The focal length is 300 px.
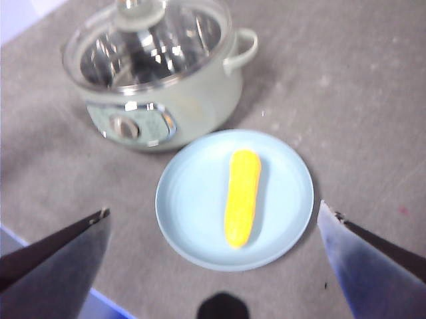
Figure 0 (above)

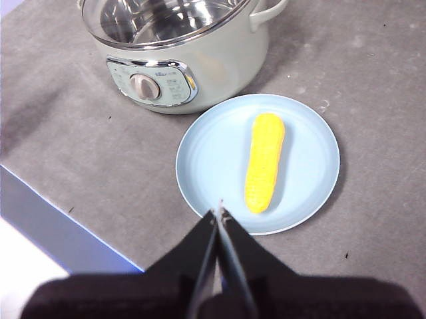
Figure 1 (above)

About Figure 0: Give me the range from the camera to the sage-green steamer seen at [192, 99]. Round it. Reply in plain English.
The depth is 15 inches.
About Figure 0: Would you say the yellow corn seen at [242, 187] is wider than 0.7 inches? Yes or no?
Yes.
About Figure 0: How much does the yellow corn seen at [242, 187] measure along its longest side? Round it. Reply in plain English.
It's 5 inches long.
